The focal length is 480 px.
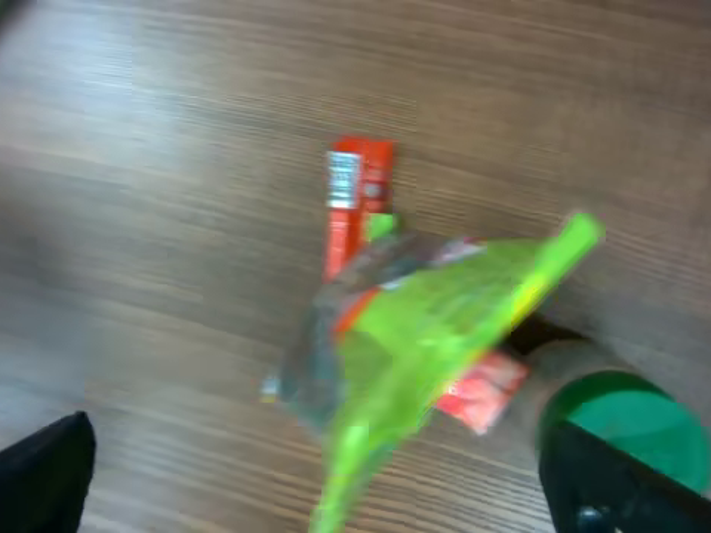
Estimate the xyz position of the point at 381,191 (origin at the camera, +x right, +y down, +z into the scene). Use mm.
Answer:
(15, -45, 290)

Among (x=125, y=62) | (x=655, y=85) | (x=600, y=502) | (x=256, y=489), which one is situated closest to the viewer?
(x=600, y=502)

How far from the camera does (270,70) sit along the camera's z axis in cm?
28.8

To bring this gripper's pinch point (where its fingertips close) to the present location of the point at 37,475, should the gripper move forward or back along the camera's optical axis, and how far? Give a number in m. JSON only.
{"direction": "back", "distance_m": 0.022}

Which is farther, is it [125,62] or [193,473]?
[193,473]

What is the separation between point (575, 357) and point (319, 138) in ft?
0.612

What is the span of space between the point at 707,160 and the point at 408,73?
17.1 centimetres

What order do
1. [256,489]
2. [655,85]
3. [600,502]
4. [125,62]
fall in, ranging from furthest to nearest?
[256,489], [125,62], [655,85], [600,502]

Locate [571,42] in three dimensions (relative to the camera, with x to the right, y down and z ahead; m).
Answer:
(0.118, -0.124, 0.274)

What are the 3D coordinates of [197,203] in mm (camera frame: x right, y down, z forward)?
(-102, -41, 302)

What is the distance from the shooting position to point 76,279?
316 millimetres

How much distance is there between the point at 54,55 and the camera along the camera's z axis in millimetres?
297

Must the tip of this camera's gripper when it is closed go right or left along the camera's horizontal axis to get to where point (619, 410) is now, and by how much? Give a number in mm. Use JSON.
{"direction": "right", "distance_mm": 119}

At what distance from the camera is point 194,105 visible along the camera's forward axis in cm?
29.4

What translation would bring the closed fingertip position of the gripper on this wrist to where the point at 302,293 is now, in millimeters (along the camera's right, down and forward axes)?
(-26, -17, 210)

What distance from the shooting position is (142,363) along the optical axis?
32.0 centimetres

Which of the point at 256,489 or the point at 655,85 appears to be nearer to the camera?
the point at 655,85

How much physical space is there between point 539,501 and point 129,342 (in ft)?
0.940

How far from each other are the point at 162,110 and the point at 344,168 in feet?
0.403

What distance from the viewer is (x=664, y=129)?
0.906 ft

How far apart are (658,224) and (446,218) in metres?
0.117

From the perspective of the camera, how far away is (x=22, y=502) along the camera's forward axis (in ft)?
0.229

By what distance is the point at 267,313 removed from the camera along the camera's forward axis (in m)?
0.308

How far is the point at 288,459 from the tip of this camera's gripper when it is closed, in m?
0.248

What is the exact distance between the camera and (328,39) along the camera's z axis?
11.14 inches

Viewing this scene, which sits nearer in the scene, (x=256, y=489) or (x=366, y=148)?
(x=366, y=148)

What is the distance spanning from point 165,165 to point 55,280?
116 millimetres
